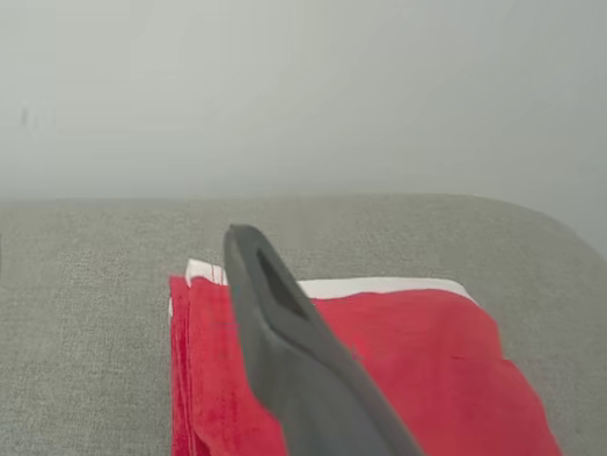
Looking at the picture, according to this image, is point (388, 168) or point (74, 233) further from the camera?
point (388, 168)

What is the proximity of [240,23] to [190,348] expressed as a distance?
0.33 meters

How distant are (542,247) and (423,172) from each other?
0.591ft

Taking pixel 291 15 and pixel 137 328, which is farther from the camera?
pixel 291 15

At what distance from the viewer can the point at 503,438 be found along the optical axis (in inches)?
10.19

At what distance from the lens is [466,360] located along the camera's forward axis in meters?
0.28

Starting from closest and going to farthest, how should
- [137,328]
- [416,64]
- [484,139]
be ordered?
[137,328] < [416,64] < [484,139]

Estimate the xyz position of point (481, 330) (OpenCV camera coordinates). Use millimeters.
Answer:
(74, 44, 285)

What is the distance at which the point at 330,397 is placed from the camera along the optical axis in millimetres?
78

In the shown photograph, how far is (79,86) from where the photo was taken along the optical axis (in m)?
0.48

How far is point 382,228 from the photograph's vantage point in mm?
431

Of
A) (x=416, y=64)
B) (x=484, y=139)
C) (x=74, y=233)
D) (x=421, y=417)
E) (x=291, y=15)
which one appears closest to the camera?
(x=421, y=417)

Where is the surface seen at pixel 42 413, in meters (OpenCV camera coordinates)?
(-0.120, 0.090, 0.254)

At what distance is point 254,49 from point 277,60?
0.02 metres

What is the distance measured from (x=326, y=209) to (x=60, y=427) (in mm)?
251

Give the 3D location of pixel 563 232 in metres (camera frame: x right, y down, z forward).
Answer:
(0.176, 0.001, 0.467)

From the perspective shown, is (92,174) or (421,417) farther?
(92,174)

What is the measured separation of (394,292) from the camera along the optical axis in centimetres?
30.0

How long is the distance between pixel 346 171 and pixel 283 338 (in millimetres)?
512

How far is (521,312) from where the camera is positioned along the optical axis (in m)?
0.38

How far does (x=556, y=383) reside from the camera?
0.34 metres

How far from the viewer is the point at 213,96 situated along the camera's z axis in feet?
1.69

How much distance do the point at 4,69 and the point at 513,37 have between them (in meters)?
0.44
